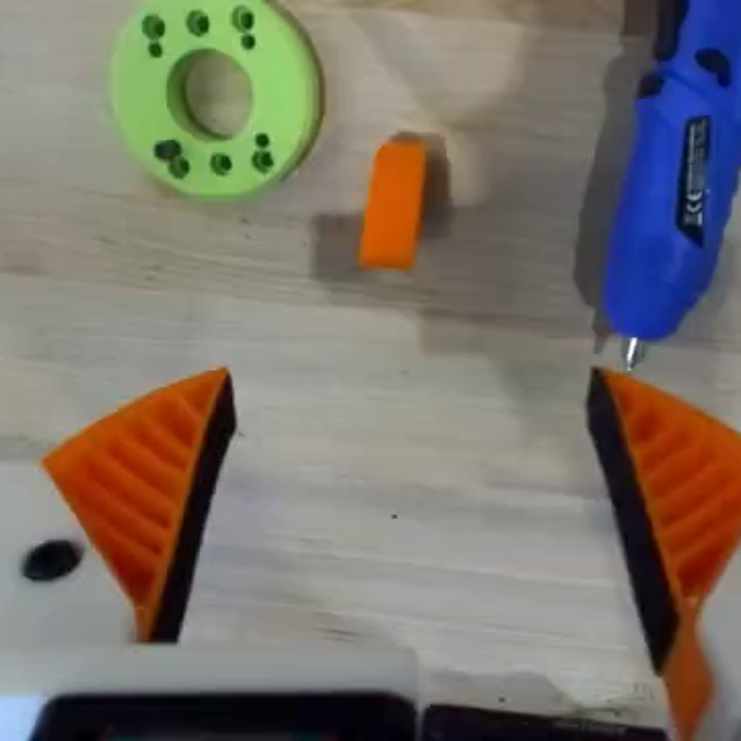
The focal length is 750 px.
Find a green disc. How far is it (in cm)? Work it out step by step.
Position in the image: (213, 165)
Opposite edges: (114, 98), (320, 98)
Apparent size = 320 - 114 = 206 px
True size: about 8.9 cm
Depth = focal length * true size / apparent size = 750 * 8.9 / 206 = 32.4 cm
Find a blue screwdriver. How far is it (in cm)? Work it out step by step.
Position in the image: (700, 106)
Opposite edges: (629, 167), (736, 190)
Apparent size = sqrt((736 - 629)^2 + (190 - 167)^2) = 109 px
True size: about 4.4 cm
Depth = focal length * true size / apparent size = 750 * 4.4 / 109 = 30.3 cm
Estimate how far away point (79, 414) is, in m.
0.401
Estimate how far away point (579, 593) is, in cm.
42.5
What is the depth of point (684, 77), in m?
0.291
